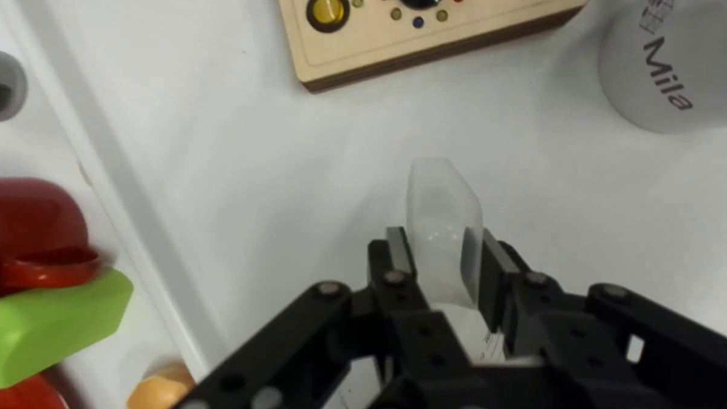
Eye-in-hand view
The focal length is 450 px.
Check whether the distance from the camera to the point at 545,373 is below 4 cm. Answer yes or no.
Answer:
No.
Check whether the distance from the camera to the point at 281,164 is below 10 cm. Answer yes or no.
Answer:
No.
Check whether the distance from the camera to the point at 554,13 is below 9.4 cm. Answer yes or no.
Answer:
No.
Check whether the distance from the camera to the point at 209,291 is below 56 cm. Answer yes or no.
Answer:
Yes.
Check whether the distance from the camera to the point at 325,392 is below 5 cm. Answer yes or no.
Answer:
No.
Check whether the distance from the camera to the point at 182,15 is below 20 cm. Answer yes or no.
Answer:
No.
